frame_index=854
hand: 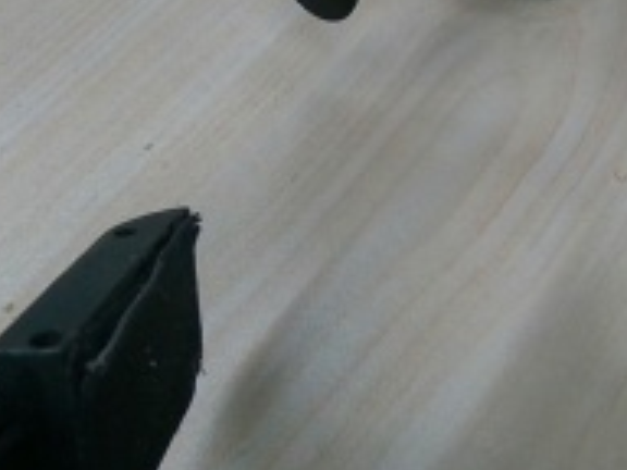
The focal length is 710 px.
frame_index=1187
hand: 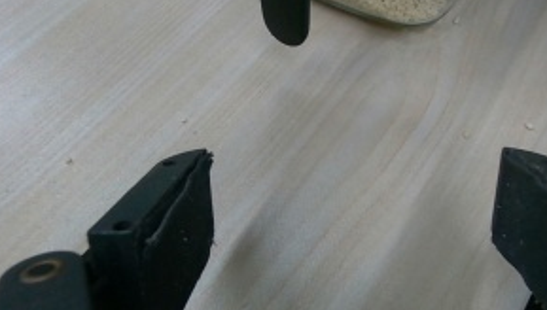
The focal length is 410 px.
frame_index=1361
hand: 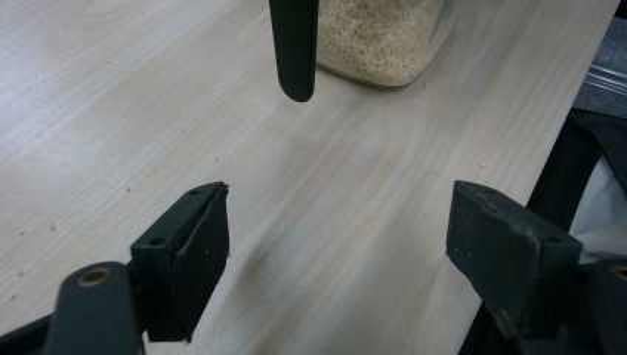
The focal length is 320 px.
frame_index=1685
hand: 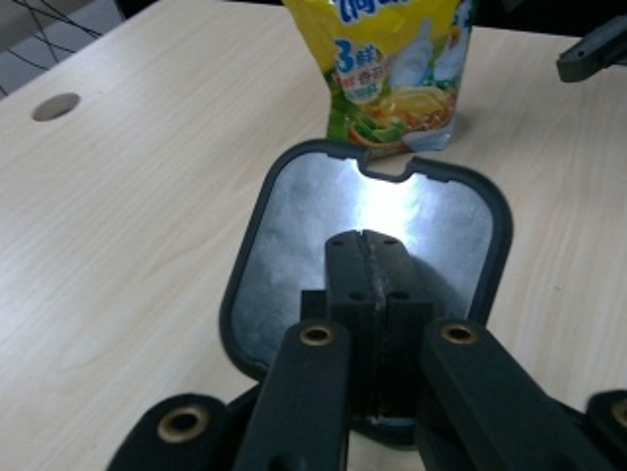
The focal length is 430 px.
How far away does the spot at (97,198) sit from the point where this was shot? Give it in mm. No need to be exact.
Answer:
335 mm.
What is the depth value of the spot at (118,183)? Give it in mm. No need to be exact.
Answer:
344 mm.
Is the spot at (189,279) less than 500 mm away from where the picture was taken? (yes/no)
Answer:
Yes.
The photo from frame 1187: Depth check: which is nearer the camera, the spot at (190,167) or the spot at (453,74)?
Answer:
The spot at (190,167).
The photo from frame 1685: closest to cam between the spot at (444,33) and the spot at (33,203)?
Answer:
The spot at (444,33).
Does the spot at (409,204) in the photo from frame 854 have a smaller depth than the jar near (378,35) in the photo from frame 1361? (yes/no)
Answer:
Yes.
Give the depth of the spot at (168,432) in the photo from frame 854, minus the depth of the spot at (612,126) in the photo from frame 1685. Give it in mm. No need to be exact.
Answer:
-202 mm.
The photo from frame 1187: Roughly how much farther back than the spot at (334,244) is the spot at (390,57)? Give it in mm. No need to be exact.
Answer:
27 mm.
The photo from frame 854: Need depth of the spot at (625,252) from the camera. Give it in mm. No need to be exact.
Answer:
122 mm.
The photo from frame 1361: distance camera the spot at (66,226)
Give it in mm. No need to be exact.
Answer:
130 mm.
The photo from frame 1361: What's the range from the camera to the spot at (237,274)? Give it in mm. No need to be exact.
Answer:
117 mm.
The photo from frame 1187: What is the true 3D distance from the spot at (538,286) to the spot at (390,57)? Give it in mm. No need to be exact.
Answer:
92 mm.
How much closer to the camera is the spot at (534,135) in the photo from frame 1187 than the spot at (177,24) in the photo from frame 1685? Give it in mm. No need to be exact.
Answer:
408 mm.
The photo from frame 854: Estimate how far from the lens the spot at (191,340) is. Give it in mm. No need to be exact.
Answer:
97 mm.
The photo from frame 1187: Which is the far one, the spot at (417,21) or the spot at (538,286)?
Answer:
The spot at (417,21).
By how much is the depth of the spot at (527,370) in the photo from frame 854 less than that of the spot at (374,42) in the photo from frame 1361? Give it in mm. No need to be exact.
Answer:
39 mm.
